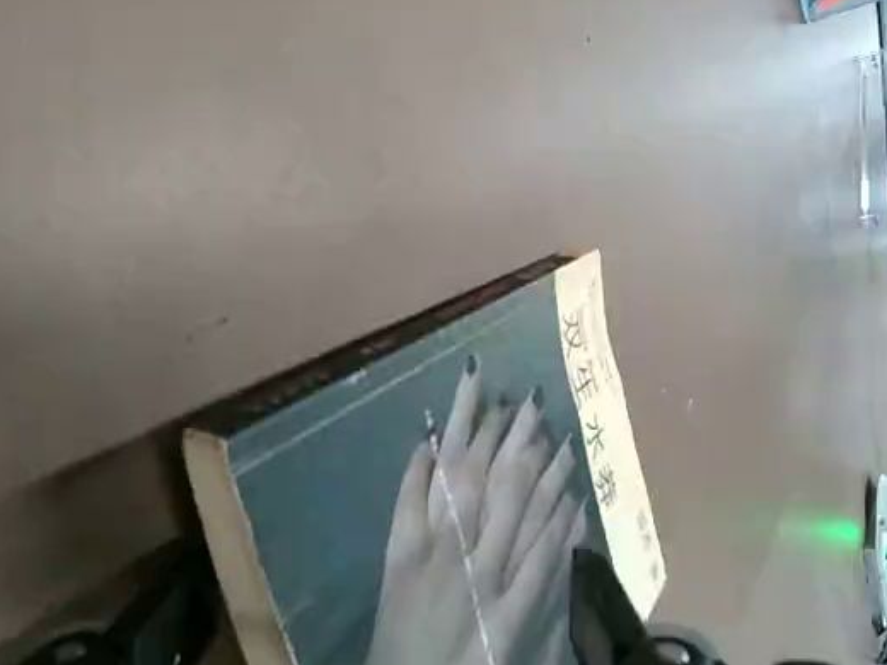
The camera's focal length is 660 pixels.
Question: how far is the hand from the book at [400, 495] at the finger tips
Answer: About 17mm straight-line.

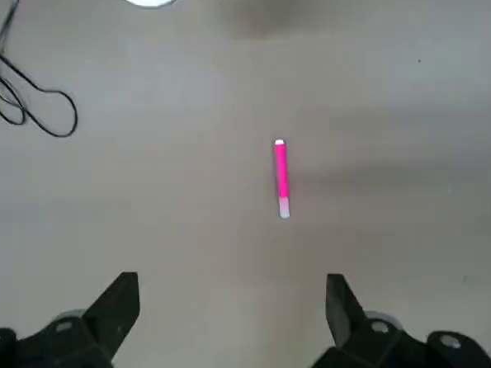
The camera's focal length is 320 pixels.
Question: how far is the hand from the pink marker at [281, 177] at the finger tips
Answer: About 389mm straight-line.

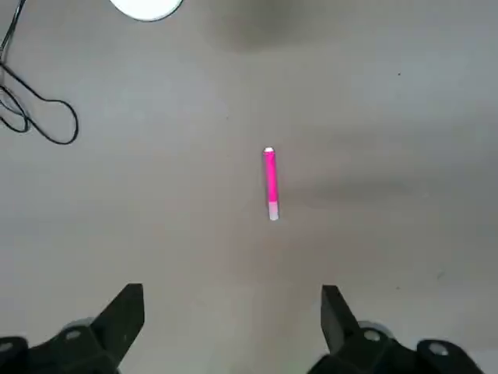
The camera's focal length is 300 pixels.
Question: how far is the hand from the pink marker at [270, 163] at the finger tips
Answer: About 396mm straight-line.

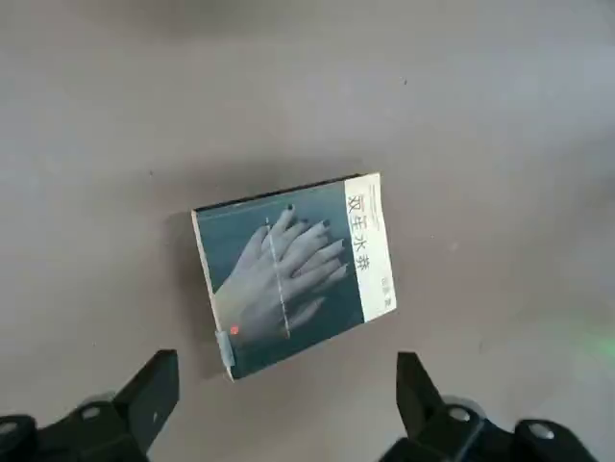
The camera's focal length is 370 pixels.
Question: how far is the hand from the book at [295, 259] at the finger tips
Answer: About 221mm straight-line.

